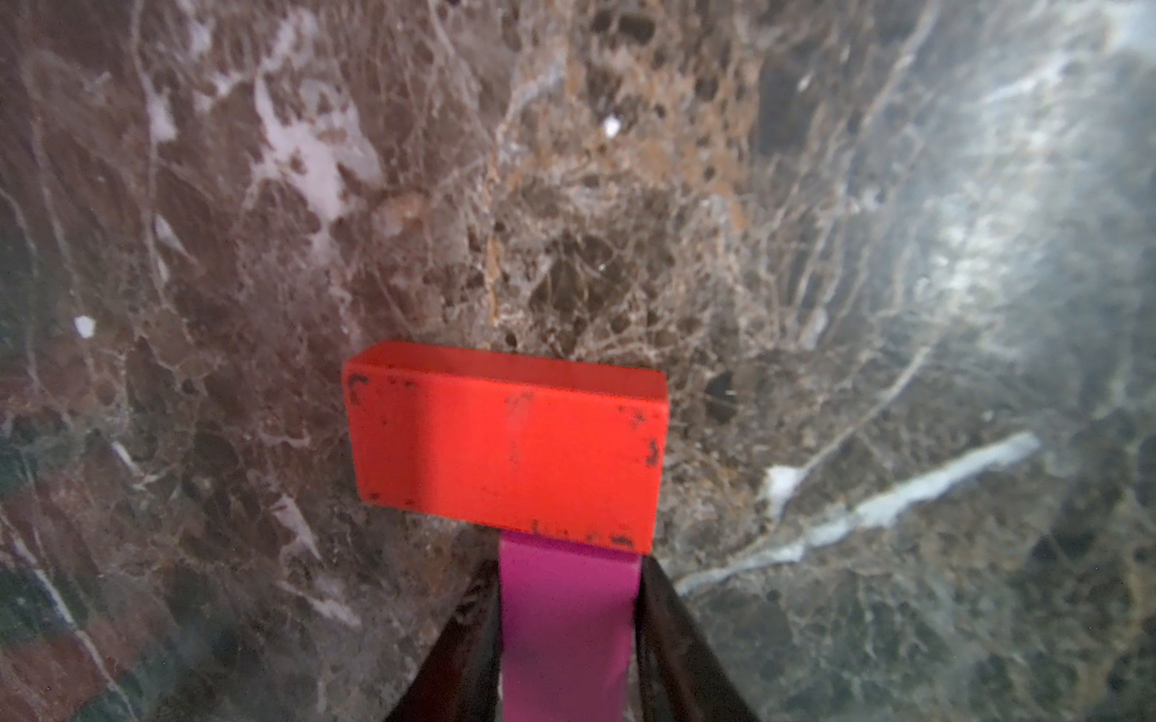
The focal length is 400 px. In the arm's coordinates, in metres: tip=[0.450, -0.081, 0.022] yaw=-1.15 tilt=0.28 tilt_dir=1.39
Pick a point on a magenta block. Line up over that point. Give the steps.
Magenta block: at (566, 632)
Going straight down, the gripper lands at: (568, 578)
Offset right in the picture ≈ 0.001 m
Offset up in the picture ≈ -0.002 m
Picture right, in the arm's axes = (cos(yaw), sin(yaw)) = (cos(-1.15), sin(-1.15)) = (0.408, -0.913)
Picture up, in the arm's axes = (-sin(yaw), cos(yaw)) = (0.913, 0.408)
Move = offset right × picture right + offset up × picture up = 0.001 × (0.408, -0.913) + (-0.002) × (0.913, 0.408) = (-0.001, -0.002) m
Goal = tip + move = (0.450, -0.081) + (-0.001, -0.002) = (0.449, -0.083) m
Distance to move = √((-0.001)² + (-0.002)²) = 0.002 m
Lined up already (within 0.02 m)? 0.002 < 0.02, so yes
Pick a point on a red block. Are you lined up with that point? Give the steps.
Red block: at (506, 443)
Going straight down, the gripper lands at: (568, 578)
Offset right in the picture ≈ -0.010 m
Offset up in the picture ≈ 0.039 m
Picture right, in the arm's axes = (cos(yaw), sin(yaw)) = (cos(-1.15), sin(-1.15)) = (0.408, -0.913)
Picture up, in the arm's axes = (-sin(yaw), cos(yaw)) = (0.913, 0.408)
Move = offset right × picture right + offset up × picture up = -0.010 × (0.408, -0.913) + 0.039 × (0.913, 0.408) = (0.032, 0.025) m
Goal = tip + move = (0.450, -0.081) + (0.032, 0.025) = (0.482, -0.056) m
Distance to move = √(0.032² + 0.025²) = 0.041 m
Lined up (within 0.02 m)? 0.041 ≥ 0.02, so no
